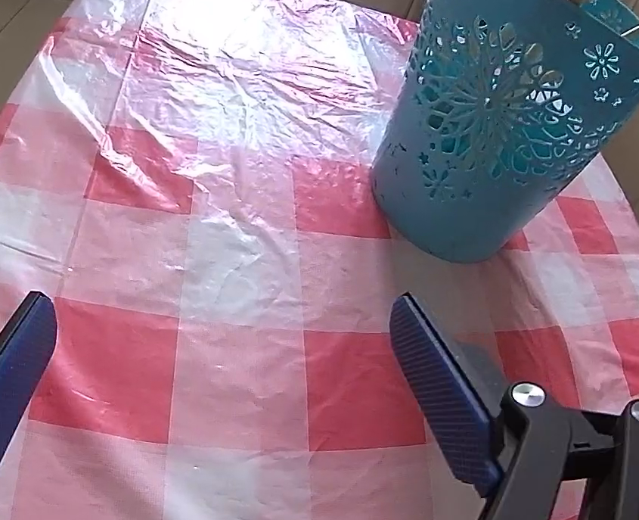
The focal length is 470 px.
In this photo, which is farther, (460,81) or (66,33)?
(66,33)

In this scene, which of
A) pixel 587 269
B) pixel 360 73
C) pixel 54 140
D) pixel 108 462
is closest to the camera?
pixel 108 462

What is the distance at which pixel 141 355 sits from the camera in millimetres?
179

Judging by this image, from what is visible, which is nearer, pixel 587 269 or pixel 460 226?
pixel 460 226

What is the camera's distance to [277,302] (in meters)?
0.216

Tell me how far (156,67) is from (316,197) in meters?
0.141

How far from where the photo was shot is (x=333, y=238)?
0.818ft

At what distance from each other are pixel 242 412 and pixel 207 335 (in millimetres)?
37

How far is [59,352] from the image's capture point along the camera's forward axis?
164 millimetres

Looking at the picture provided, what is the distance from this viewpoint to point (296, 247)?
0.238m

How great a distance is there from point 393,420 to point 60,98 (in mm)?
253

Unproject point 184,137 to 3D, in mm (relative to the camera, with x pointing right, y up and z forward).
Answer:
(-77, 70, 253)

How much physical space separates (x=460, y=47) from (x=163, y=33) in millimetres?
227

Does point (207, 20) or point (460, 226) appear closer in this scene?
point (460, 226)

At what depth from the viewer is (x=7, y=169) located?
0.197m

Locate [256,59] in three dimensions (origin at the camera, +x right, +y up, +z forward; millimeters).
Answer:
(-43, 146, 317)

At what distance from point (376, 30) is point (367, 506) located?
38.9 cm

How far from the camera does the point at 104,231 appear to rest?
0.664 feet

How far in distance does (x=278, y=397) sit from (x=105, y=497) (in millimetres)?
81

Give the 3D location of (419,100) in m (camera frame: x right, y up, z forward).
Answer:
(0.052, 0.076, 0.218)

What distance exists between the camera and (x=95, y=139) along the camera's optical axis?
229mm

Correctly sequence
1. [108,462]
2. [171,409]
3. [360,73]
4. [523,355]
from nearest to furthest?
1. [108,462]
2. [171,409]
3. [523,355]
4. [360,73]

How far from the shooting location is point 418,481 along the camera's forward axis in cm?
18.7
